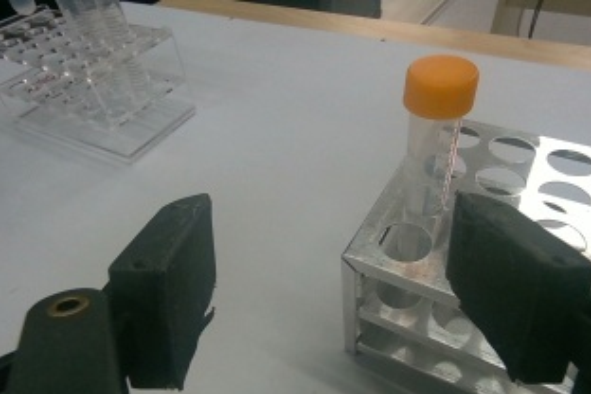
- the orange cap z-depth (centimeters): 11.9
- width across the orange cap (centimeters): 2.0
